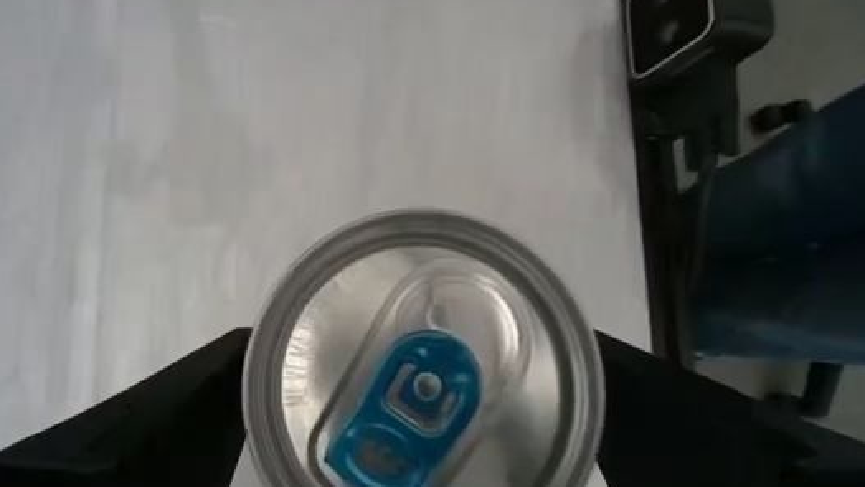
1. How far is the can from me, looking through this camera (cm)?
~7.6 centimeters
